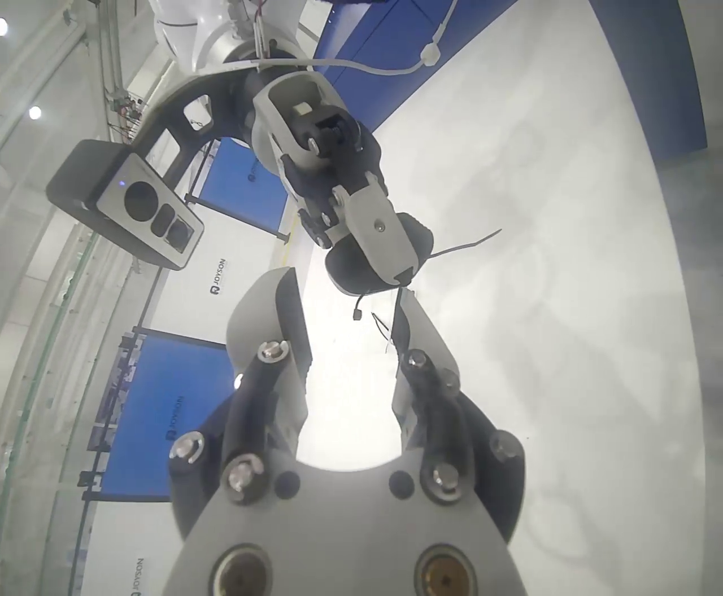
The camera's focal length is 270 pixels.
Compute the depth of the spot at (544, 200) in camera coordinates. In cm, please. 24.5 centimetres
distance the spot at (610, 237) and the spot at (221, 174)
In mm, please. 3633 millimetres
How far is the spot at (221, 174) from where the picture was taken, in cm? 308.8 centimetres
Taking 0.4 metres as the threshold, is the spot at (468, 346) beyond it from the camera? No
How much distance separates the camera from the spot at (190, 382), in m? 2.639 metres
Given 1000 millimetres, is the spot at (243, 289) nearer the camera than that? No
